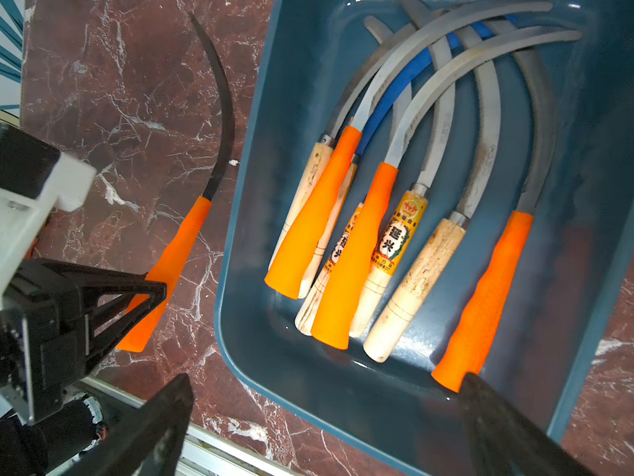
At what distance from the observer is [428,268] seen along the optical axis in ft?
0.709

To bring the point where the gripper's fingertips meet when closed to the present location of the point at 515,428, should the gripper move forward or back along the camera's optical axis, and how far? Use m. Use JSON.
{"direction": "back", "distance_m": 0.026}

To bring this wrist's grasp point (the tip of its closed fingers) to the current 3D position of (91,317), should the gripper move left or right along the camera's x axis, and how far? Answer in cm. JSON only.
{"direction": "left", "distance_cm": 15.0}

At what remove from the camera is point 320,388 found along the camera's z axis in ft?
0.757

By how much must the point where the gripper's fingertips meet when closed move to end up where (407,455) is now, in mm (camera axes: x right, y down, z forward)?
(61, 93, 92)

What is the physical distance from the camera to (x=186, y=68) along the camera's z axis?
324 mm

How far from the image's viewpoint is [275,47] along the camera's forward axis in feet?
0.682

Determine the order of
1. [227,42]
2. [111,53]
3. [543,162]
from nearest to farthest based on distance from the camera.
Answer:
[543,162], [227,42], [111,53]

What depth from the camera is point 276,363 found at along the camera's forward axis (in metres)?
0.245

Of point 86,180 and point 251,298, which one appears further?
point 251,298

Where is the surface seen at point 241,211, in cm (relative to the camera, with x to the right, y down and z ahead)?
(-6.2, -2.1, 22.4)

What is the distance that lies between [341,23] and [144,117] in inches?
10.63

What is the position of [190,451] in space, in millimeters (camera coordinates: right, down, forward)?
(-157, 247, 339)

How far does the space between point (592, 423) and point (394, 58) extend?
31.5cm

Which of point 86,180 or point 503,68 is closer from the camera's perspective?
point 86,180

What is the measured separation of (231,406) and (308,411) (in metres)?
0.159

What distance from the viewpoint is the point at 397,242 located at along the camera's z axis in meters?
0.221

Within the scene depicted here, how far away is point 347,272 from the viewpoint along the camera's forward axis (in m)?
0.216

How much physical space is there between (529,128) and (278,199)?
0.220 meters

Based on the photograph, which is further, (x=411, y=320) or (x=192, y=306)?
(x=192, y=306)

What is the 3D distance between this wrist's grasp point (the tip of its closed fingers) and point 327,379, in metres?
0.163

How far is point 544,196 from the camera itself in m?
0.204

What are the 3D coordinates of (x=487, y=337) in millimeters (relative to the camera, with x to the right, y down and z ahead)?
(137, 74, 211)

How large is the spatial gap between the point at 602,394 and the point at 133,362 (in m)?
0.500

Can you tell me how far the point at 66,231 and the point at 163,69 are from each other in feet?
0.892

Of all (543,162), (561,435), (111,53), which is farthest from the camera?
(111,53)

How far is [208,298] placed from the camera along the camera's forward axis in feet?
1.067
